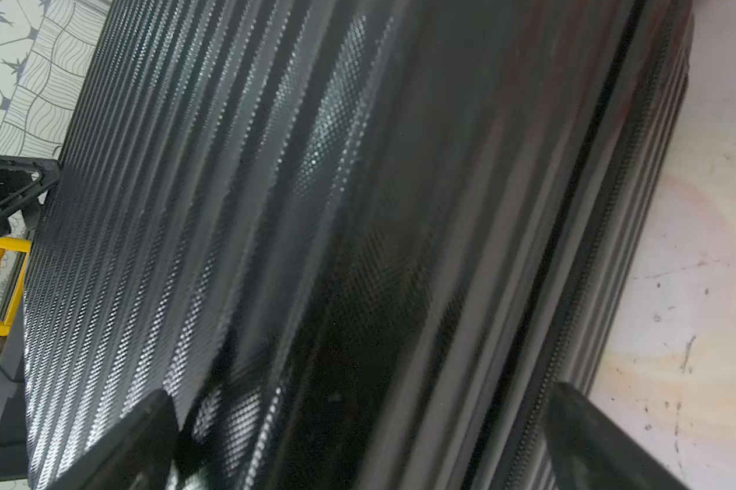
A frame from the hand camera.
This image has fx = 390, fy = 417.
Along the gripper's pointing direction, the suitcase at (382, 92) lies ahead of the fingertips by 0.017 m.
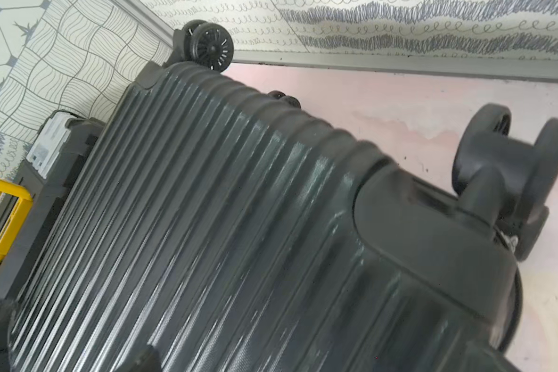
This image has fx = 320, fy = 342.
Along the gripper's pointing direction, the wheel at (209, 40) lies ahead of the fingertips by 0.320 m.
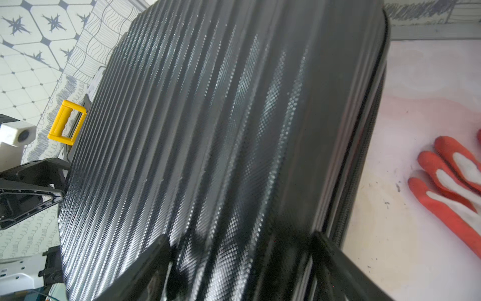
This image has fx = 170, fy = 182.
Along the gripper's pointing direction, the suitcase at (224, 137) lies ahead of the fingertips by 0.024 m.
